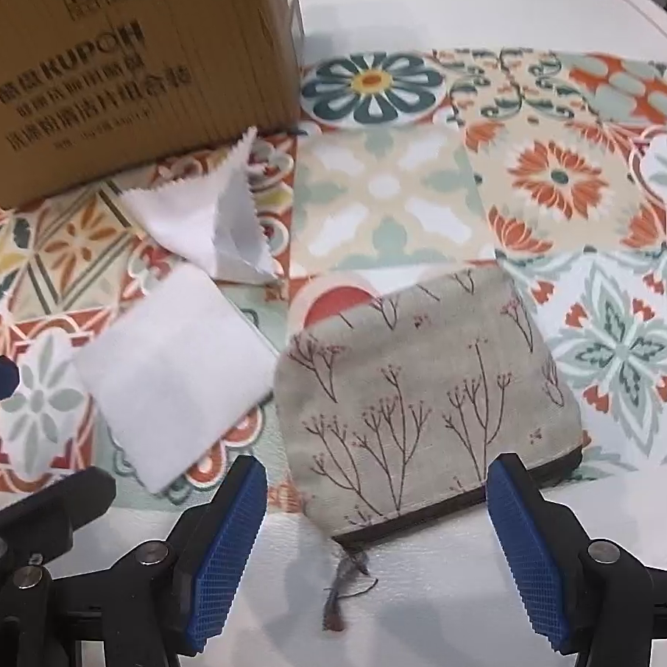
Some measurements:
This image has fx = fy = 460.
What's the grasp width for the grey floral pouch (millimetres)?

about 98 mm

Which lies at the greater depth: the cloth at pixel (182, 366) or the grey floral pouch?

the cloth

